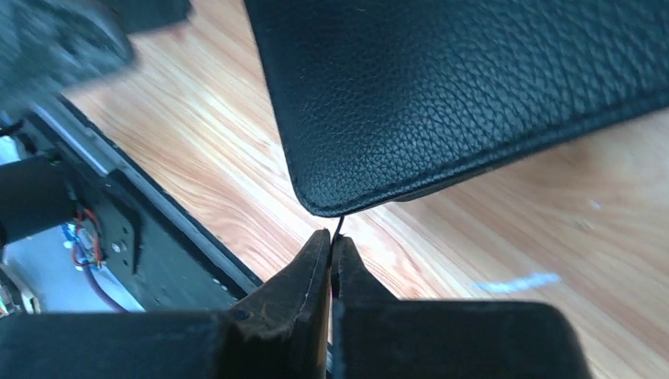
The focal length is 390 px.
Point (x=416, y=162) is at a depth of eleven centimetres.
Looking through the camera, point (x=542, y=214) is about thirteen centimetres away.
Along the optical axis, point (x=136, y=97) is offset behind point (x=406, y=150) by fifteen centimetres.
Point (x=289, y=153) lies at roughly thirteen centimetres from the camera.
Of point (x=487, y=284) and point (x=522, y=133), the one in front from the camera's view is point (x=522, y=133).
